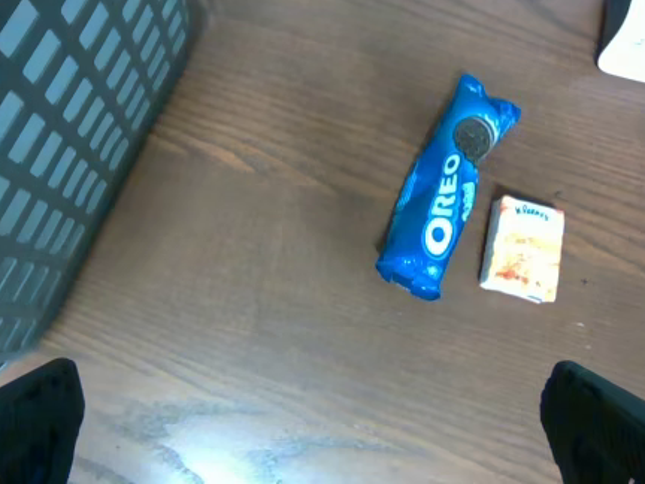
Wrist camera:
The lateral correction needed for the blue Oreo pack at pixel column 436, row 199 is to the right.
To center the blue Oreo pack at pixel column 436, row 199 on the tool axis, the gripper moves 10.1 cm to the right and 8.5 cm down.
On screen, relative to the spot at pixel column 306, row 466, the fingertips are higher.
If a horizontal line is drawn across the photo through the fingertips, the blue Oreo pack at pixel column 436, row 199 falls above it.
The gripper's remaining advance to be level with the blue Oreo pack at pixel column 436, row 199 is 28.2 cm.
